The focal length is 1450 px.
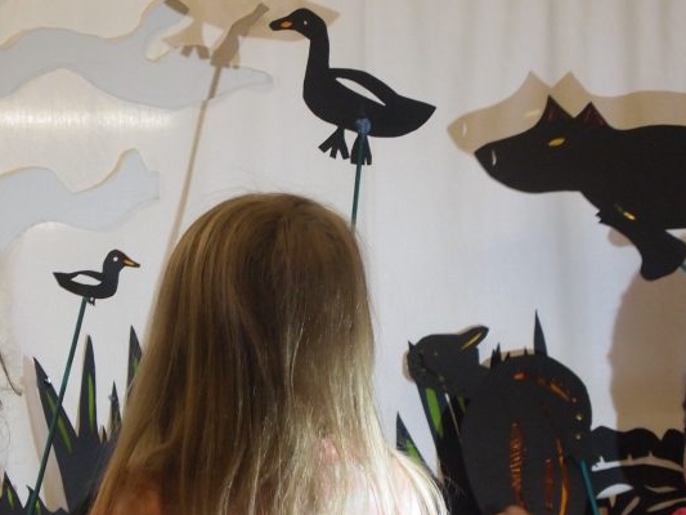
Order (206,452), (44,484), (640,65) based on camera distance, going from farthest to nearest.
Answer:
(640,65), (44,484), (206,452)

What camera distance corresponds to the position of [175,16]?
2.36 meters

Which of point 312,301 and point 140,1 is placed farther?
point 140,1

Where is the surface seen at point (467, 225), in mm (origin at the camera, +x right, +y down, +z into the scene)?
(207, -52, 2426)

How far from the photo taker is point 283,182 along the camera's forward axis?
2.34 metres

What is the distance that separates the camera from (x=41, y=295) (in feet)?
7.26

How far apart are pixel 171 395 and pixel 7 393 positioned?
0.75 m

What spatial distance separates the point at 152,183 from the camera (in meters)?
2.29

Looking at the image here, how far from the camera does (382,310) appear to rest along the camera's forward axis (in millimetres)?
2361

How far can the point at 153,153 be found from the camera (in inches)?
90.7

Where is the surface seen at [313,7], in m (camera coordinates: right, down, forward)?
(-0.05, -0.42, 2.43)

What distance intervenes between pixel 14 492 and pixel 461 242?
0.83 m

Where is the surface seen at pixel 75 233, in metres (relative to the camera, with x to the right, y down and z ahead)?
(-0.42, -0.04, 2.24)

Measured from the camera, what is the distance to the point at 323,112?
2.39 m

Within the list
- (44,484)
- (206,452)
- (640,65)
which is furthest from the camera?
(640,65)

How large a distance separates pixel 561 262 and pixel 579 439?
0.98 ft

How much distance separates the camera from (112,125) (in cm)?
230

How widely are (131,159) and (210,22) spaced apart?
27 centimetres

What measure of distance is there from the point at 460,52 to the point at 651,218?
0.43 metres

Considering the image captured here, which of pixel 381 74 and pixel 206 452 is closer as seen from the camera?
pixel 206 452

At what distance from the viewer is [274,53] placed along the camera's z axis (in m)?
2.39

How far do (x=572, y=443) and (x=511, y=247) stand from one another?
338 millimetres
